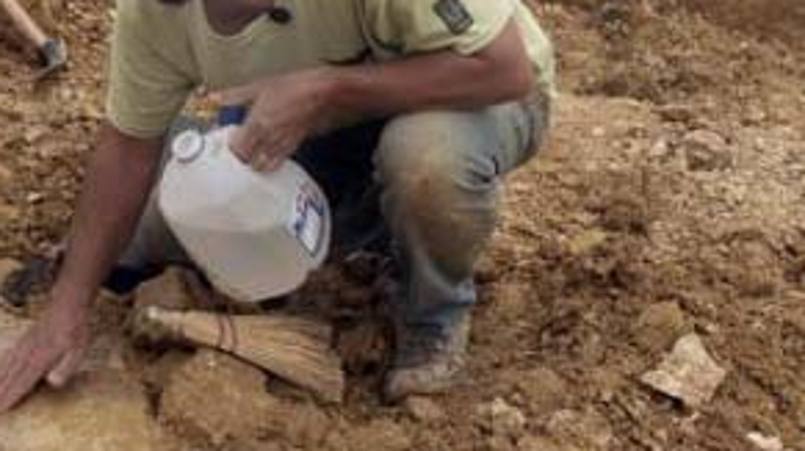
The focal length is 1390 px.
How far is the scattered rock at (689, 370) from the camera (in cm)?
285.0
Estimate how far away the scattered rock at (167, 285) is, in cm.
293.2
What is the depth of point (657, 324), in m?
3.03
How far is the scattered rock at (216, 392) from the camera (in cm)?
261.5
